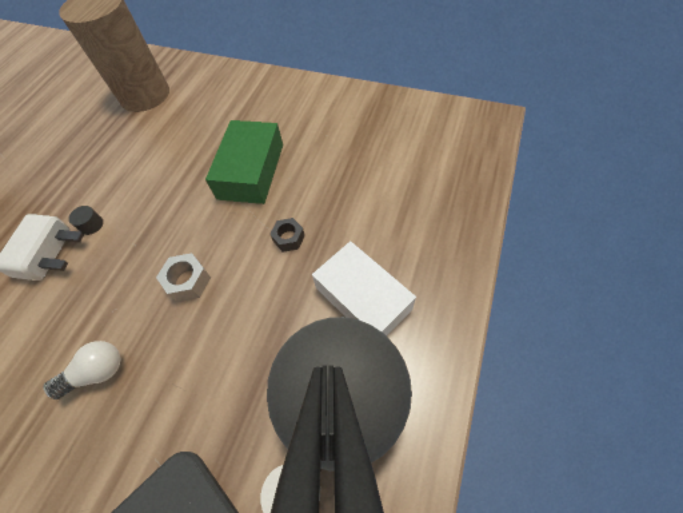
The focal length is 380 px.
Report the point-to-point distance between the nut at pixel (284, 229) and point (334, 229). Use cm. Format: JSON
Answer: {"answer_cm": 3}
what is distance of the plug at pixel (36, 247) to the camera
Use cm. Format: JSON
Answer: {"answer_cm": 25}
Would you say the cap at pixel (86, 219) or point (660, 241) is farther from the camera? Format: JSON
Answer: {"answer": "point (660, 241)"}
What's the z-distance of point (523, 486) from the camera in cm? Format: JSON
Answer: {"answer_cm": 79}
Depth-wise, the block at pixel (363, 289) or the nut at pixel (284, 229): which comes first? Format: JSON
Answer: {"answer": "block"}
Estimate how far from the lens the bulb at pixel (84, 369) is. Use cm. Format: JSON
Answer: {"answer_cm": 20}
